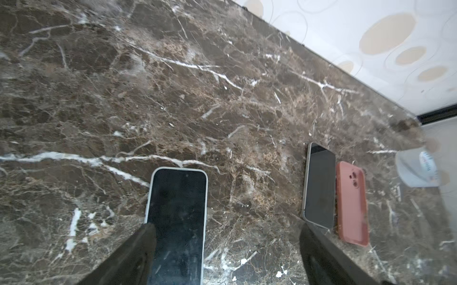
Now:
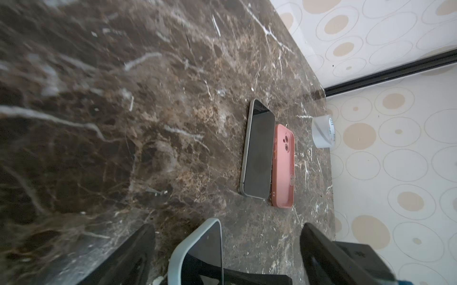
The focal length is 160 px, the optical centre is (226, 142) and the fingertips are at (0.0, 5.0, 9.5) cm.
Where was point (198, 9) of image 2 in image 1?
[265, 92]
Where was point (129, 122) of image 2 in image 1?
[230, 164]
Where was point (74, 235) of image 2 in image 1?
[209, 218]
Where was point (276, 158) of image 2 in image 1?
[340, 193]
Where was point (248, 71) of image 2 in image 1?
[305, 121]
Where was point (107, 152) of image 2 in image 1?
[221, 179]
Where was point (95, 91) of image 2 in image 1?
[217, 150]
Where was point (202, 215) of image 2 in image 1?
[271, 227]
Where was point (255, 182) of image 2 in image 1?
[317, 211]
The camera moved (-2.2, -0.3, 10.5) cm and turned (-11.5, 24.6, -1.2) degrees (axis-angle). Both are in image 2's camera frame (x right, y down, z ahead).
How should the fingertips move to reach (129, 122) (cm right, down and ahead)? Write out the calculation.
Match in image 1: (230, 164)
Lens distortion: small
With the camera's turn undone = (230, 164) rotated by (11.5, -24.6, 1.2) degrees = (157, 131)
Parallax in x = 157 - 129 = 28 px
Pixels from centre = 157 - 226 = -69 px
Depth = (focal length * move right - pixels from centre * move ahead) / parallax = (160 * (-2.2) - (-69) * 10.5) / 28 = (-352 - (-724.5)) / 28 = 372.5 / 28 = 13.3 cm
Right of the camera ≈ -8.1 cm
Down from the camera ≈ -1.5 cm
From the fingertips = (right, down, depth) - fingertips = (-8.1, -1.5, 13.3) - (0.0, 5.0, 9.5) = (-8.1, -6.5, 3.8) cm
Would the fingertips close on that exact spot? no
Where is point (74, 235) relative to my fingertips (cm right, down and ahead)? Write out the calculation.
Match in image 1: (209, 218)
Lens distortion: small
With the camera's turn undone = (209, 218) rotated by (11.5, -24.6, 1.2) degrees = (134, 188)
Parallax in x = 134 - 74 = 60 px
Pixels from centre = 134 - 226 = -92 px
Depth = (focal length * move right - pixels from centre * move ahead) / parallax = (160 * (-2.2) - (-92) * 10.5) / 60 = (-352 - (-966)) / 60 = 614 / 60 = 10.2 cm
Right of the camera ≈ -9.7 cm
Down from the camera ≈ 5.6 cm
From the fingertips = (right, down, depth) - fingertips = (-9.7, 5.6, 10.2) - (0.0, 5.0, 9.5) = (-9.7, 0.6, 0.7) cm
Would the fingertips close on that exact spot? no
